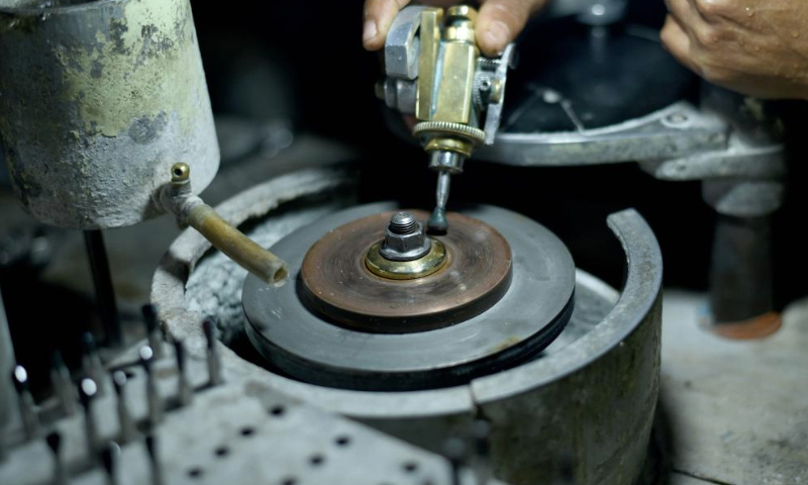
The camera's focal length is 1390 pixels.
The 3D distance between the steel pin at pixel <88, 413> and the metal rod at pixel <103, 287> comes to 30.0 cm.
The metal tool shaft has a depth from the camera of 74.6 cm.
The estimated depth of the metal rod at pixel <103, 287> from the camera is 86.6 cm.
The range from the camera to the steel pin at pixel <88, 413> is 57.4 cm.
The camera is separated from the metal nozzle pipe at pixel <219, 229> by 67.9 cm.
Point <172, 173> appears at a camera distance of 70.9 cm.
